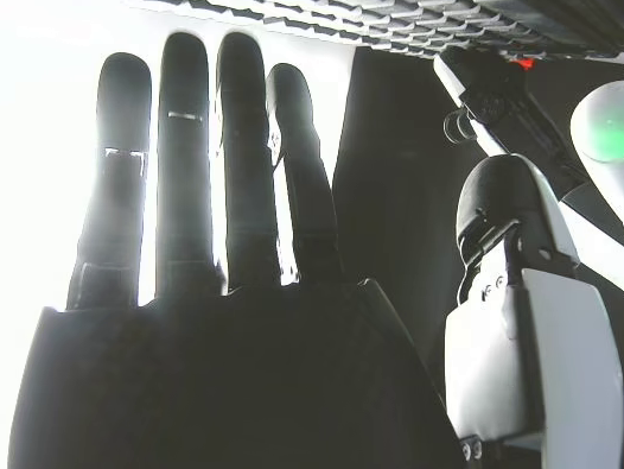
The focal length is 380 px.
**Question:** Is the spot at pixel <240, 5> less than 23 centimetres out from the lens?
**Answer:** yes

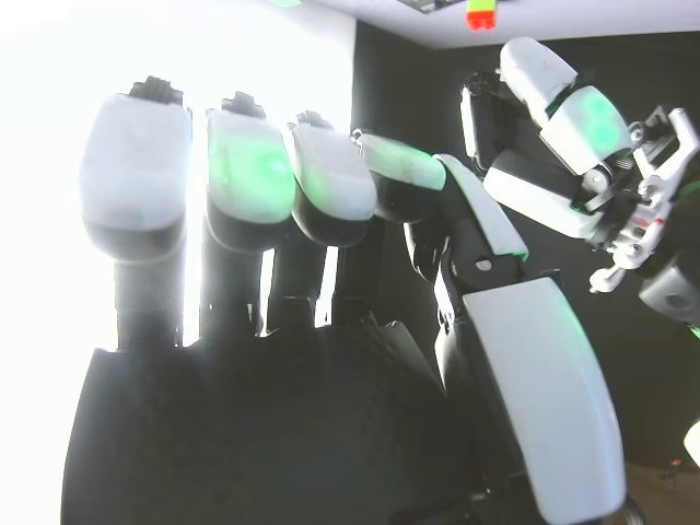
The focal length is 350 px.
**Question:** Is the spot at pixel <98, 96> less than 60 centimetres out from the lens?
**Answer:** yes

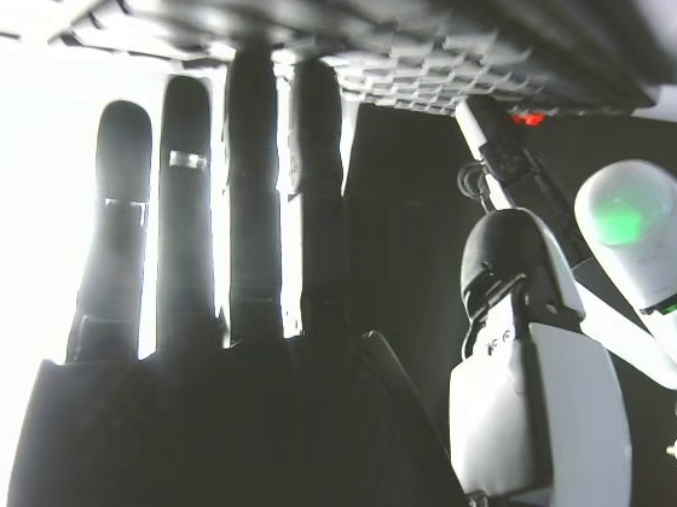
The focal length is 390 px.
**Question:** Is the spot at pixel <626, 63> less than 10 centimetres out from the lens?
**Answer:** no

